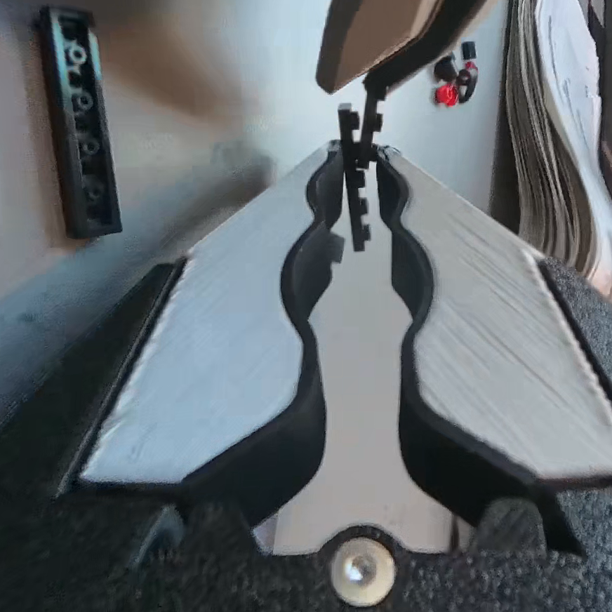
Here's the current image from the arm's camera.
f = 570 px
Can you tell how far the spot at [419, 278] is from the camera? 98 mm
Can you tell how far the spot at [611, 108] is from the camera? 475 mm
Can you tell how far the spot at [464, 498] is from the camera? 75 mm
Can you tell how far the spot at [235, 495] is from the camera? 72 mm
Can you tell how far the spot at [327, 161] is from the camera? 121 mm
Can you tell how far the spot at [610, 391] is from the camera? 73 mm
